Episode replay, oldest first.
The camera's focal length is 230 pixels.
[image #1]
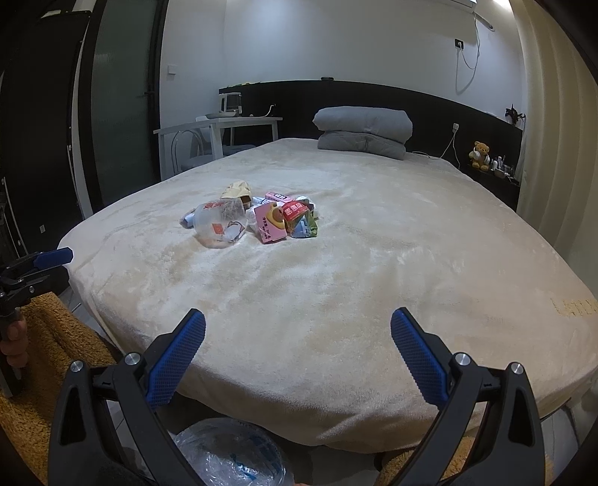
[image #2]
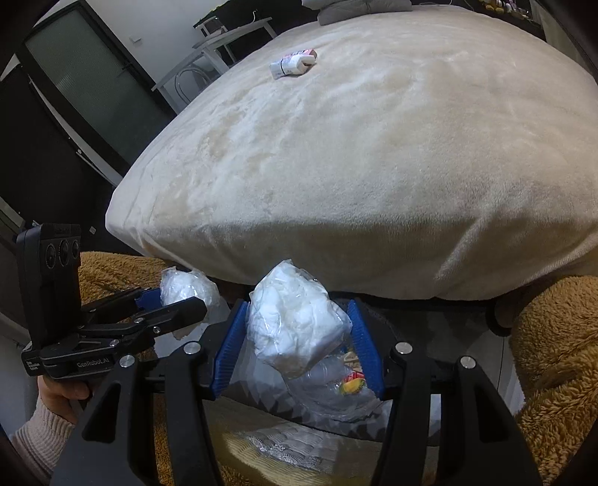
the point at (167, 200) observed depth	301mm
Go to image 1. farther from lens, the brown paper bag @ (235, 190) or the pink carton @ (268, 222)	the brown paper bag
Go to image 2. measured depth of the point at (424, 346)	451mm
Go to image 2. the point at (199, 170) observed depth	286mm
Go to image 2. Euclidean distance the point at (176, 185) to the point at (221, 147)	91mm
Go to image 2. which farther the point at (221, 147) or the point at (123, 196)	the point at (123, 196)
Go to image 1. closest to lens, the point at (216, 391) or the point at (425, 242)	the point at (216, 391)
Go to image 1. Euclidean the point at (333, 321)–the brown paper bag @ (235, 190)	339mm
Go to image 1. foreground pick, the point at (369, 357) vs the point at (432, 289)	the point at (369, 357)
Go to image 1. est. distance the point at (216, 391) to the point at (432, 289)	311mm
